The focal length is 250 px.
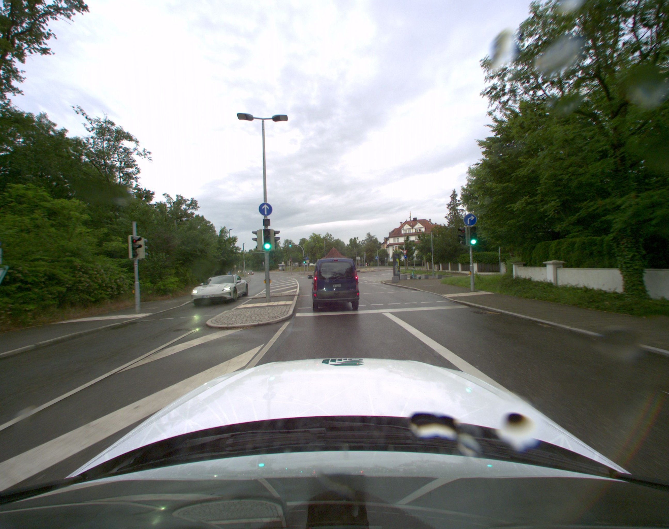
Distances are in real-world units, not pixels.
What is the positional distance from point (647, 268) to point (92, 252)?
20056mm

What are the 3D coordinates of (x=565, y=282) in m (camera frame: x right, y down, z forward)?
(8.30, 0.71, 9.18)

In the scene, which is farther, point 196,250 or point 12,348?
point 196,250

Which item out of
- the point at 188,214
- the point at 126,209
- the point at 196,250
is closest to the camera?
the point at 196,250

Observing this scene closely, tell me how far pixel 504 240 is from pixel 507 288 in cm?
255

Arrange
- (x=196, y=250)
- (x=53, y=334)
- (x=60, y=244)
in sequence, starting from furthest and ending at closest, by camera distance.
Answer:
(x=196, y=250) → (x=60, y=244) → (x=53, y=334)

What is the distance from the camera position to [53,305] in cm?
1002

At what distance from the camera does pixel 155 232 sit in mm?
17719

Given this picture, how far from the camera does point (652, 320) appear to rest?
5.53m

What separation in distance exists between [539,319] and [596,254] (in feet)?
15.3

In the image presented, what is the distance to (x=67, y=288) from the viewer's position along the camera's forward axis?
409 inches

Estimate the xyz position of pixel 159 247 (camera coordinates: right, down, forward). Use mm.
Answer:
(-12043, -1015, 16766)

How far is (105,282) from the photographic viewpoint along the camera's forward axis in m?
12.0

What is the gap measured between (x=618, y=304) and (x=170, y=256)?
2333cm

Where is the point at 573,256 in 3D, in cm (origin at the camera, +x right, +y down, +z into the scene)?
(854, -24, 914)

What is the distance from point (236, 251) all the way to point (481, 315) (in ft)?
117

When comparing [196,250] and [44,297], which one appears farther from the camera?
[196,250]

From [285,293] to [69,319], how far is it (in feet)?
28.7

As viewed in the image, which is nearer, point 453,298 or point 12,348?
point 12,348

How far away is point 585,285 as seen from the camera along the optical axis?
841cm

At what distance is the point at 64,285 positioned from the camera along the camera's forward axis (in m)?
10.3

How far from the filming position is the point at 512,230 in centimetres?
1300

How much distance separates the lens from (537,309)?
7294 millimetres
